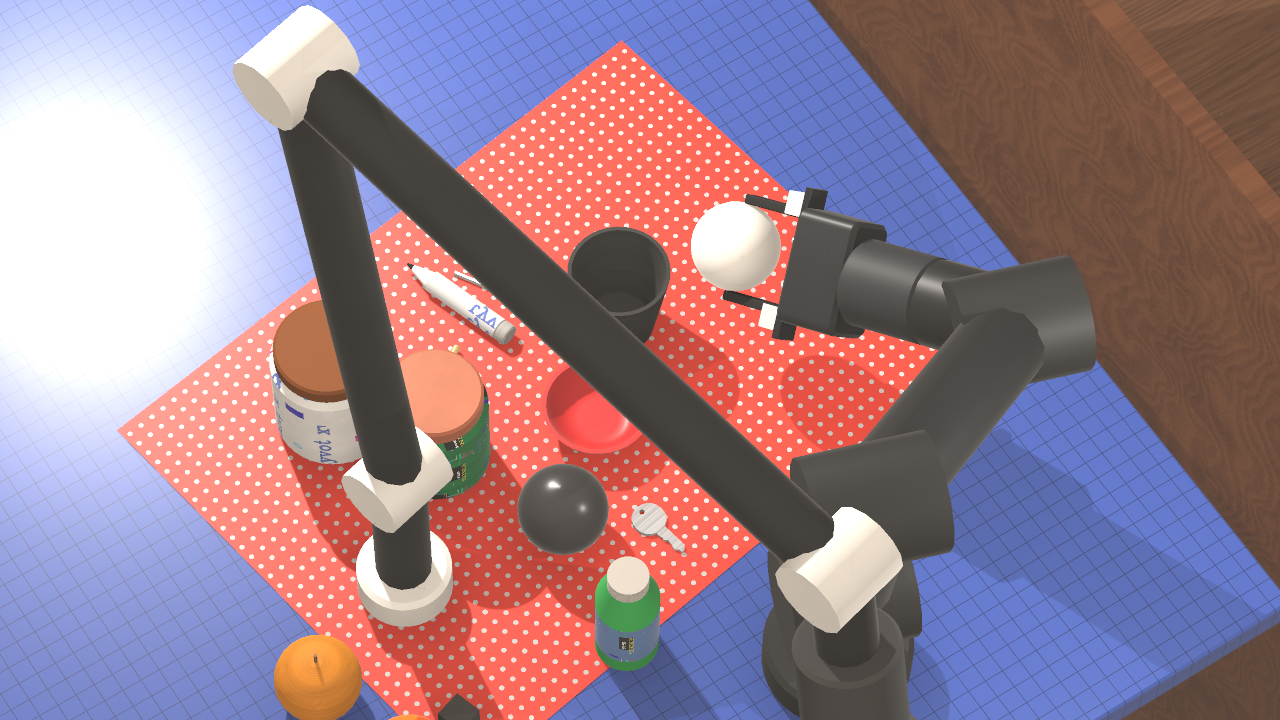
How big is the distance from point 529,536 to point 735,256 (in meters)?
0.252

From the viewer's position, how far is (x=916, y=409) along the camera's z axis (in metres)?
3.052

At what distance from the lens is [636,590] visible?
319.9cm

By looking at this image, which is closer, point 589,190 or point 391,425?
point 391,425

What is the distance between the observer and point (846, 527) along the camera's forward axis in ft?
9.060

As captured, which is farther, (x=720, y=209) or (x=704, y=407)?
(x=720, y=209)

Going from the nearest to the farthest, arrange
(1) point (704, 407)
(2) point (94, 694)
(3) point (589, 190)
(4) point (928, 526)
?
1. (1) point (704, 407)
2. (4) point (928, 526)
3. (2) point (94, 694)
4. (3) point (589, 190)

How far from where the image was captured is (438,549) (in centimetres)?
329.5

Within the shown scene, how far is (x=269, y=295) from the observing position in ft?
11.278

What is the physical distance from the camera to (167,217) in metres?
3.470

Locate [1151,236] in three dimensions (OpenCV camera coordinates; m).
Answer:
(0.393, -0.095, 3.504)

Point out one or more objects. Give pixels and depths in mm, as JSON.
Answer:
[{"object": "cup", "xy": [623, 275], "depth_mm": 3421}]

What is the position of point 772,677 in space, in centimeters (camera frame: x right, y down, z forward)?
(9.5, 22.7, 325.8)

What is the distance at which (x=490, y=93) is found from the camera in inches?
138.89

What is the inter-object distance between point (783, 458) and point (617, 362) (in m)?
0.627

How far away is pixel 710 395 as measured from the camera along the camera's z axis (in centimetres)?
339.9

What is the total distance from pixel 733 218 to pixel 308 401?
1.101 ft

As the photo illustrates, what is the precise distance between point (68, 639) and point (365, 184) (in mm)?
437
